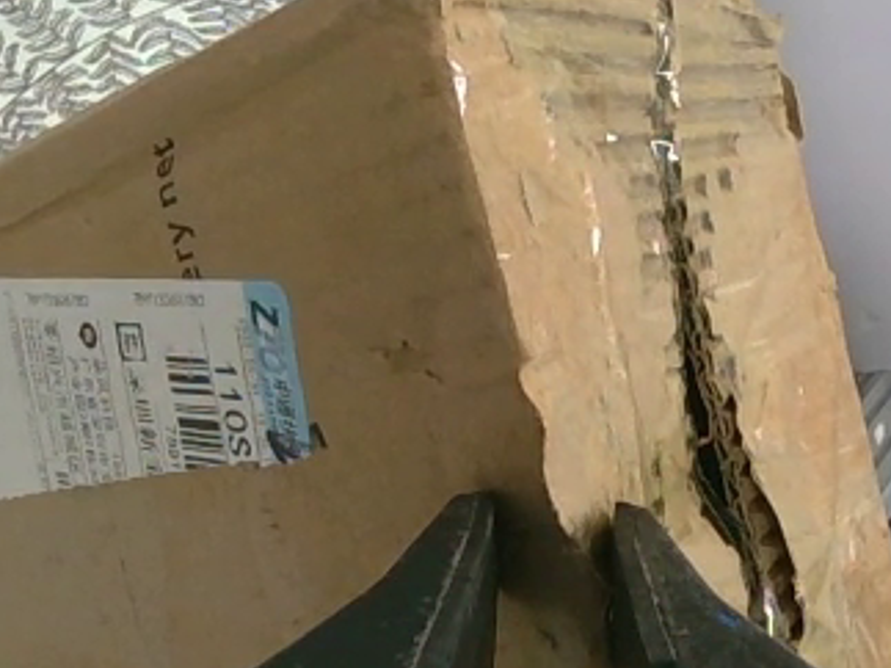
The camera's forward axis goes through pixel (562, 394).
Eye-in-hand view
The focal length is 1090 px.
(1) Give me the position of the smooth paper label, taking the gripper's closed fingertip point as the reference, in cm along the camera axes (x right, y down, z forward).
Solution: (-9.5, -2.0, 4.8)
